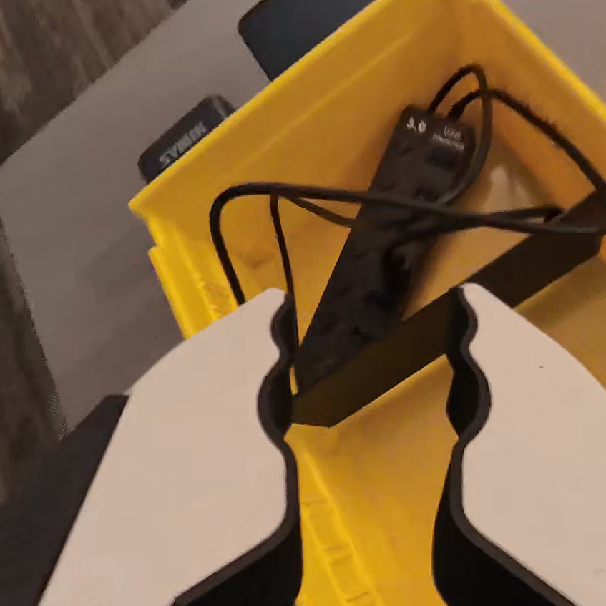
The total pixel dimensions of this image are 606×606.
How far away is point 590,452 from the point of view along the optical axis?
0.077m

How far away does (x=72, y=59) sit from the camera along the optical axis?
1.894m

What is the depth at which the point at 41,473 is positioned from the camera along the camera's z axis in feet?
0.272

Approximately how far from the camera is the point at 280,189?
0.928ft

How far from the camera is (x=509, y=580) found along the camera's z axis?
62 mm

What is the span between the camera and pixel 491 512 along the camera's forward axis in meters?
0.070

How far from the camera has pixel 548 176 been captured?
313mm

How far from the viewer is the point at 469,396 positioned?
94 mm

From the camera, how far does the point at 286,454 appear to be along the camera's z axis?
0.271 ft
